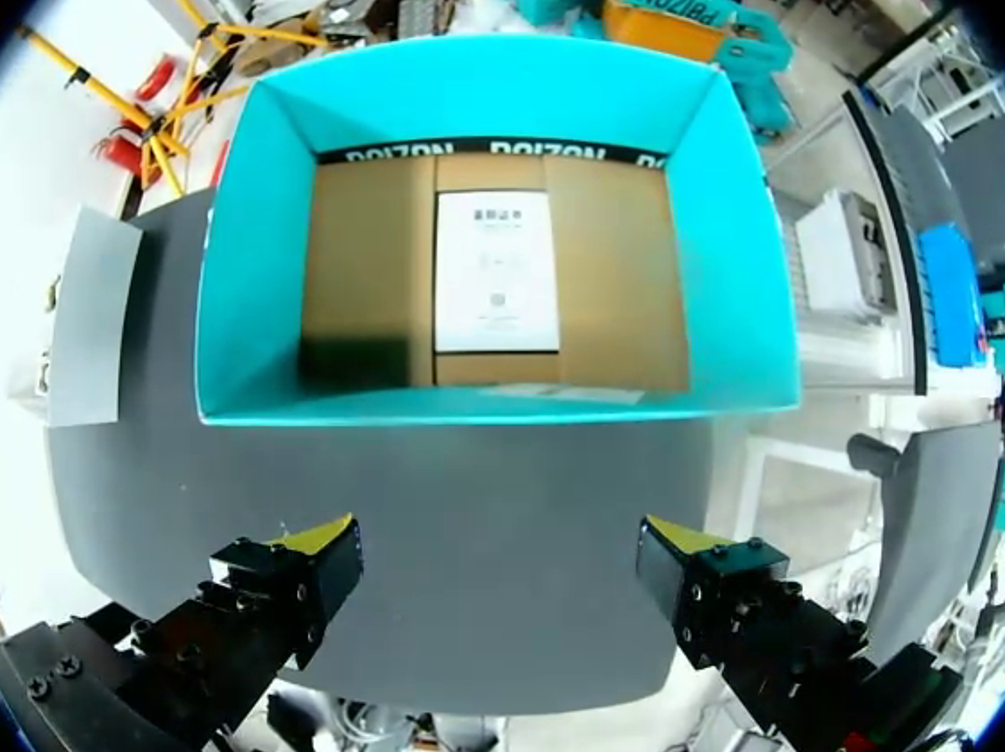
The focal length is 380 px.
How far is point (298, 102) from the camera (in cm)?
22.6
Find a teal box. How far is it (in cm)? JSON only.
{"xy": [233, 237], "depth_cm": 21.4}
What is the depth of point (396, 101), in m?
0.250
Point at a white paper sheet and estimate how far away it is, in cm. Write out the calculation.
Location: (495, 273)
Edges: (436, 272), (554, 270)
Apparent size = √((554 − 436)² + (272 − 270)²) = 118 px
True size ≈ 11.2 cm
Distance = focal length × true size / apparent size = 380 × 11.2 / 118 = 36.1 cm
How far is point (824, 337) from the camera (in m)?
1.016
